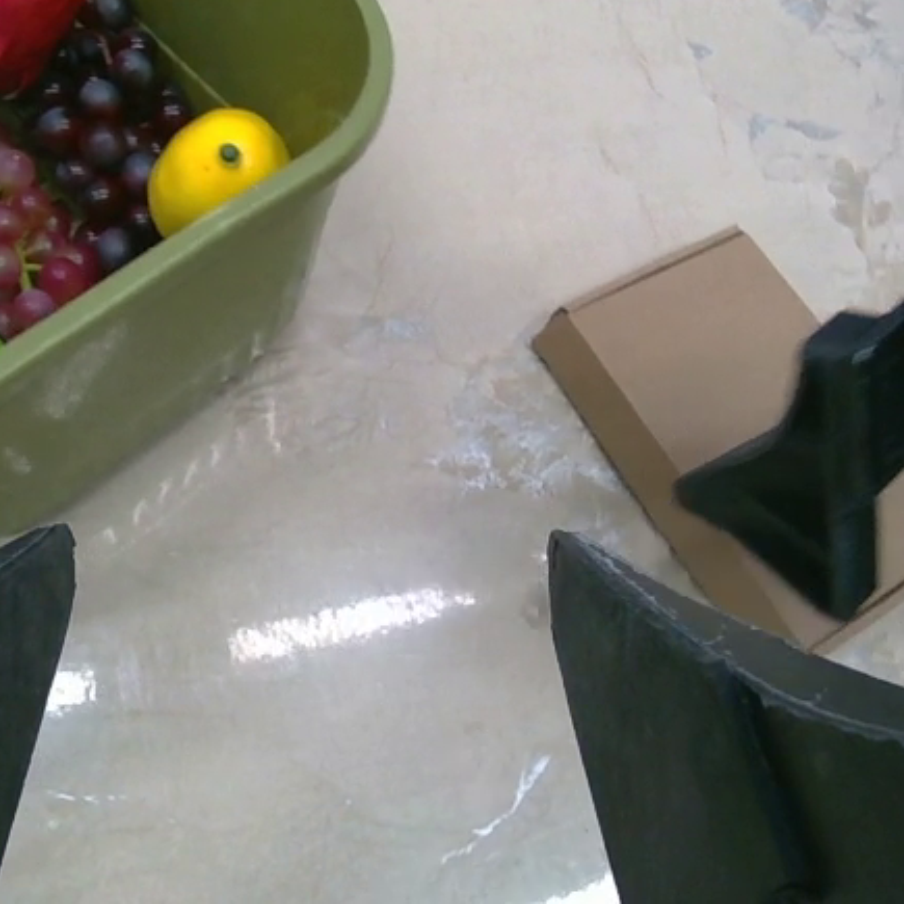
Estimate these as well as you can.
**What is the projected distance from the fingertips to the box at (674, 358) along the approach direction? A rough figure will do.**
8 in

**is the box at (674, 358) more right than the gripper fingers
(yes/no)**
yes

